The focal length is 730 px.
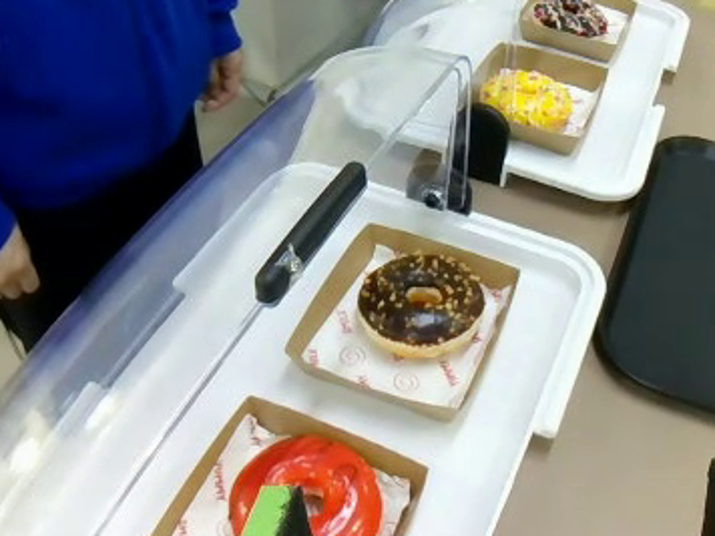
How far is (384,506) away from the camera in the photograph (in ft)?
1.44

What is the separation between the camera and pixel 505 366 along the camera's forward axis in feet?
1.71

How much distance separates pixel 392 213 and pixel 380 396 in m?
0.18

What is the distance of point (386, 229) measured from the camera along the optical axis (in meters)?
0.58

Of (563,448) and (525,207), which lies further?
(525,207)

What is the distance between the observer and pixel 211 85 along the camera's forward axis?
884 millimetres

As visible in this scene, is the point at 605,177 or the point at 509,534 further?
the point at 605,177

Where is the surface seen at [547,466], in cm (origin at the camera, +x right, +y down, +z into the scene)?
(12.6, 13.5, 46.6)

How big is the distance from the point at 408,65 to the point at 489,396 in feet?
0.77

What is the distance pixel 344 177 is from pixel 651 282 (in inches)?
13.47

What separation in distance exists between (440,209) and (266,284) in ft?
0.97

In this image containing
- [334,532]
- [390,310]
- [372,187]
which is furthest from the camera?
[372,187]

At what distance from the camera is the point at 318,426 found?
0.46 metres

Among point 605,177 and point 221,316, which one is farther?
point 605,177

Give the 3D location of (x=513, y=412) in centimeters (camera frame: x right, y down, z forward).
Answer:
(10.7, 10.1, 49.0)

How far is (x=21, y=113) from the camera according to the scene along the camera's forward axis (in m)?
0.61

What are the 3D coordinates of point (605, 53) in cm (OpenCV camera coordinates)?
(29.3, -26.1, 81.4)

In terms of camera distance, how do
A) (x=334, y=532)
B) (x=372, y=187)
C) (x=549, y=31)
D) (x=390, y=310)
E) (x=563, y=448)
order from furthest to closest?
(x=549, y=31) → (x=372, y=187) → (x=390, y=310) → (x=563, y=448) → (x=334, y=532)

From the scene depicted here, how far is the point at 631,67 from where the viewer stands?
2.687 ft

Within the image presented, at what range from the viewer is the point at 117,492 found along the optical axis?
0.46 meters

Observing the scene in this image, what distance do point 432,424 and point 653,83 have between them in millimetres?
512

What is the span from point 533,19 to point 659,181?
0.29 metres

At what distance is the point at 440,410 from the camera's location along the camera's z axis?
0.47 metres
